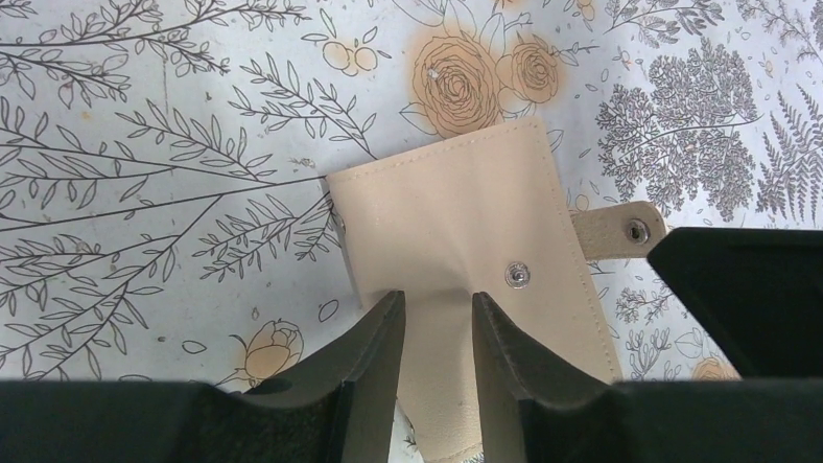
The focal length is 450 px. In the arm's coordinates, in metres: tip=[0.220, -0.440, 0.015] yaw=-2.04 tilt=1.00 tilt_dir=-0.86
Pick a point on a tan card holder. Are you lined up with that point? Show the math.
Tan card holder: at (460, 228)
Going straight down, the gripper lands at: (430, 299)
Gap right in the picture ≈ 0.009 m
Gap up in the picture ≈ 0.024 m
Picture right, in the arm's axes = (cos(yaw), sin(yaw)) = (cos(-2.04), sin(-2.04)) = (-0.452, -0.892)
Picture up, in the arm's axes = (-sin(yaw), cos(yaw)) = (0.892, -0.452)
Move = gap right × picture right + gap up × picture up = 0.009 × (-0.452, -0.892) + 0.024 × (0.892, -0.452) = (0.017, -0.019) m
Goal = tip + move = (0.220, -0.440) + (0.017, -0.019) = (0.237, -0.459) m
Distance to move = √(0.017² + (-0.019)²) = 0.025 m
Lined up (within 0.02 m)? 0.025 ≥ 0.02, so no
